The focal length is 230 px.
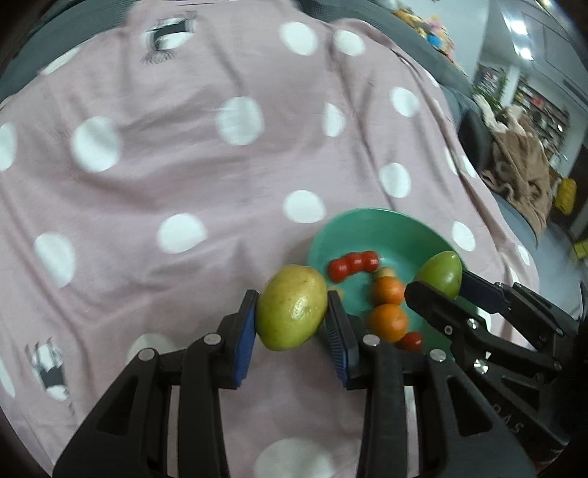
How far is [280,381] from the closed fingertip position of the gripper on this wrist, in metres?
0.12

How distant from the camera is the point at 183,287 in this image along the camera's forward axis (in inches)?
9.89

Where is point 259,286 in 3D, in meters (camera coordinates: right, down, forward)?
(-0.038, 0.050, 0.241)

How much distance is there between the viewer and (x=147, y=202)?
25.1 centimetres

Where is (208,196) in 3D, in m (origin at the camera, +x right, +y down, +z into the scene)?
(-0.124, -0.063, 0.305)

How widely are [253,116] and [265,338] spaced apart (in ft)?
0.96

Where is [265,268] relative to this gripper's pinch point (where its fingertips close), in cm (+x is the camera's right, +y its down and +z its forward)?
(-3.2, -0.3, 12.0)

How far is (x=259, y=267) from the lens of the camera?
0.823ft

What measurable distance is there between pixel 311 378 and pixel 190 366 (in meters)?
0.16

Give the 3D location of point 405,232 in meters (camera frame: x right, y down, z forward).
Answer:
(0.153, -0.011, 0.284)

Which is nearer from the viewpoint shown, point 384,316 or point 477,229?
point 384,316

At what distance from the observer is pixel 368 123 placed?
39.0 cm

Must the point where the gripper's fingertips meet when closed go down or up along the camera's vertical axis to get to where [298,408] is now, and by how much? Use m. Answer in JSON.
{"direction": "down", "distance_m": 0.124}

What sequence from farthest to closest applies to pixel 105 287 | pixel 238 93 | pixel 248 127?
pixel 248 127 → pixel 238 93 → pixel 105 287

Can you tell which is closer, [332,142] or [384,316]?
[384,316]

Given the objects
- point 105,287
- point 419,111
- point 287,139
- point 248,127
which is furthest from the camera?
point 419,111

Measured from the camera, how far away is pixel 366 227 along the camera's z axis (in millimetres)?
286

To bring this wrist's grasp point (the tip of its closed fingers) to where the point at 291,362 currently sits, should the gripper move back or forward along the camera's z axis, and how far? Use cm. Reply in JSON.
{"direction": "forward", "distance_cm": 6.6}

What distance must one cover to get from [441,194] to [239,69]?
1.449ft

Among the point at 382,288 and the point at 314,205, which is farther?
the point at 314,205

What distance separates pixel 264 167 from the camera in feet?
1.13

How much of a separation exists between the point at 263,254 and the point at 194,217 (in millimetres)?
122

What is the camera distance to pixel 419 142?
0.40 metres

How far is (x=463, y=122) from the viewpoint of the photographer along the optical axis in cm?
67.4

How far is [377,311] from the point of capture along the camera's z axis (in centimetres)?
22.5

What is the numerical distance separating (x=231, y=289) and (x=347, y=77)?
1.439 ft

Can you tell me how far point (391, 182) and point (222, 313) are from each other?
14.79 inches
